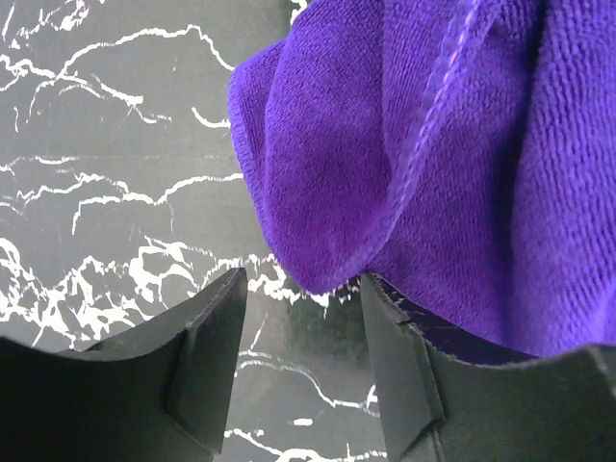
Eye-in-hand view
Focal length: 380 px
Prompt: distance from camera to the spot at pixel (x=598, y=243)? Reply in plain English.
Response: Around 8.1cm.

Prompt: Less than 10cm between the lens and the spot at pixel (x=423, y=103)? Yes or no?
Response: Yes

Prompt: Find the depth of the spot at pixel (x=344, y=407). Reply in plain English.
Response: Looks like 17.7cm.

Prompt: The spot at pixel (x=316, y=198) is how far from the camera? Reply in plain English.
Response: 12.3cm.

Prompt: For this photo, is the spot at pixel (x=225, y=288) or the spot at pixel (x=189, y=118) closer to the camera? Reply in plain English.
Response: Closer: the spot at pixel (x=225, y=288)

